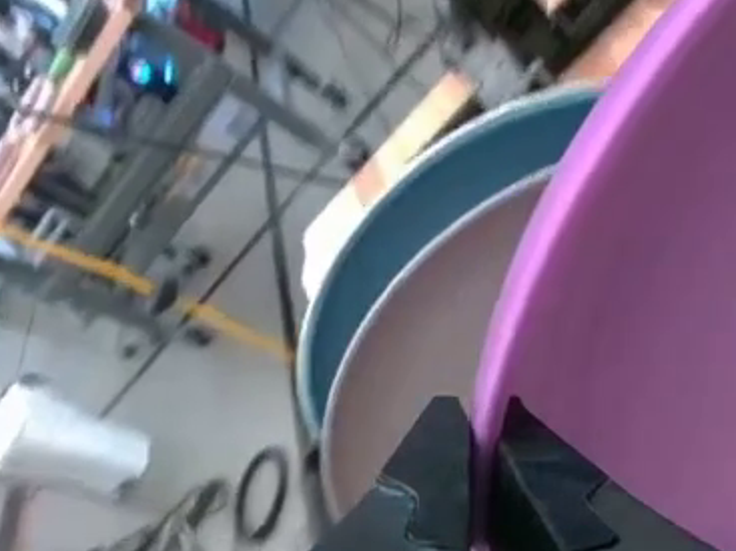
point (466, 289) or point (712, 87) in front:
point (712, 87)
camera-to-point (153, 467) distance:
3.0 metres
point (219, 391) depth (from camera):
2.7 metres
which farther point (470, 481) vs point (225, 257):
point (225, 257)
